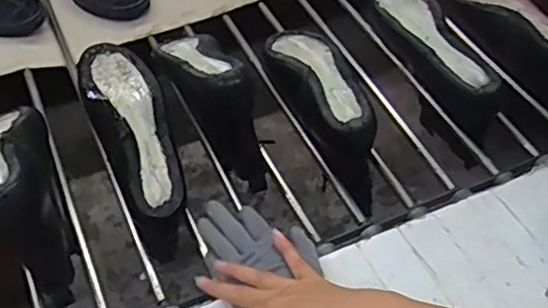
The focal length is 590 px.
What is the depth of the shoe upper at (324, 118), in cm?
72.2
